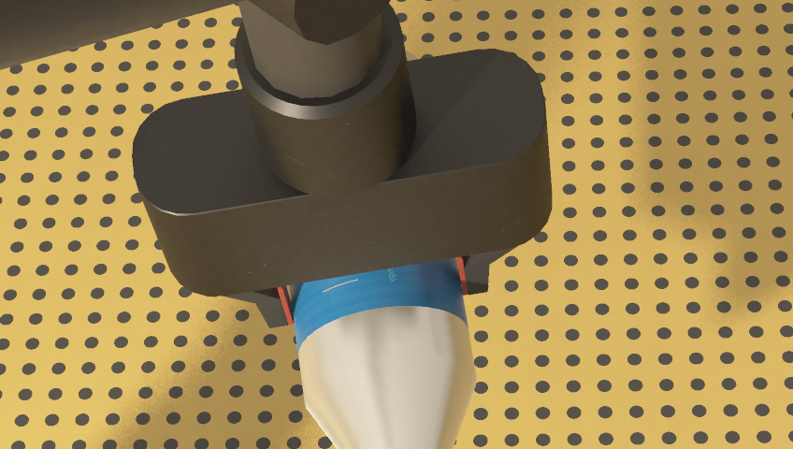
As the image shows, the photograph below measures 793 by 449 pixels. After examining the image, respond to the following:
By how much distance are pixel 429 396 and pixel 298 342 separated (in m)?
0.059

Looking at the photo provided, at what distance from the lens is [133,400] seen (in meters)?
1.050

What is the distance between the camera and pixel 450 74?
80.6cm

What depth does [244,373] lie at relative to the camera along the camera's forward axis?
105.5 cm

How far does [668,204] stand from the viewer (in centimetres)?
109.3

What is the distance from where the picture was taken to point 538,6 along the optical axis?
1.169m

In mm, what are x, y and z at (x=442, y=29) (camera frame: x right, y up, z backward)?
(22, 94, -1164)

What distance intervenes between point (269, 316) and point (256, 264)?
7.9 cm

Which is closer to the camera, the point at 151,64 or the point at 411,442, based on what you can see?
the point at 411,442

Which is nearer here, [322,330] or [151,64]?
[322,330]

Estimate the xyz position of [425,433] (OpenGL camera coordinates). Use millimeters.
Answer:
(10, -76, -872)

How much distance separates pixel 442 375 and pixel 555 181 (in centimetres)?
24.7

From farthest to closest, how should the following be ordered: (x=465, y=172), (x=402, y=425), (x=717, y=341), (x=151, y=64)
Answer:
(x=151, y=64)
(x=717, y=341)
(x=402, y=425)
(x=465, y=172)

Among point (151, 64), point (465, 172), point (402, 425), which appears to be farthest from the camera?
point (151, 64)

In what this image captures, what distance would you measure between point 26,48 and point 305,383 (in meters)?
0.308

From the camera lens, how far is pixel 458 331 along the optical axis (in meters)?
0.891

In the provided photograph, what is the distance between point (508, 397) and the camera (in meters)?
1.038

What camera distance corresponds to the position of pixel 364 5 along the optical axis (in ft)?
2.259

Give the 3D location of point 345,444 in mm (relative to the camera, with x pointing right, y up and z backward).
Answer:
(-19, -80, -880)

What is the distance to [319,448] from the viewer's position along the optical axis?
1029mm

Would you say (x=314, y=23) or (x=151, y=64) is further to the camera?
(x=151, y=64)

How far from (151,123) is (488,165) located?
115mm

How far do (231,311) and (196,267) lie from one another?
0.250m
